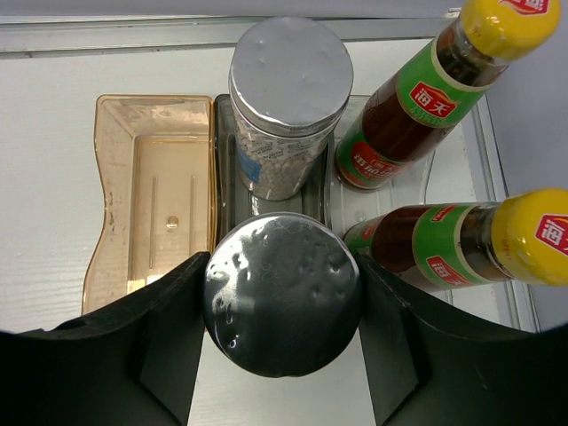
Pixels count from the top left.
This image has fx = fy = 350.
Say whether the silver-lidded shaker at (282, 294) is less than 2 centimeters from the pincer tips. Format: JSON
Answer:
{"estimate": false}
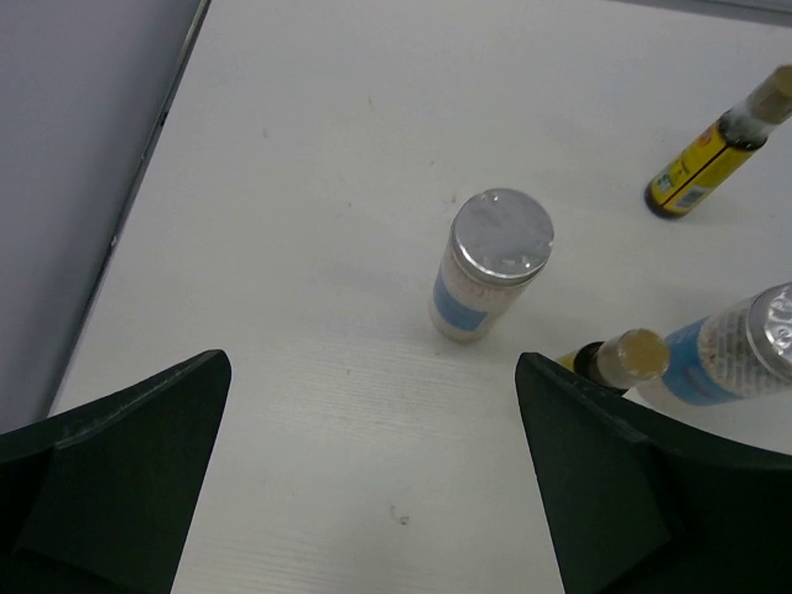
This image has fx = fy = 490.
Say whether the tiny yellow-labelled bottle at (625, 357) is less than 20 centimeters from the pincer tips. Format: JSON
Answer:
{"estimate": true}
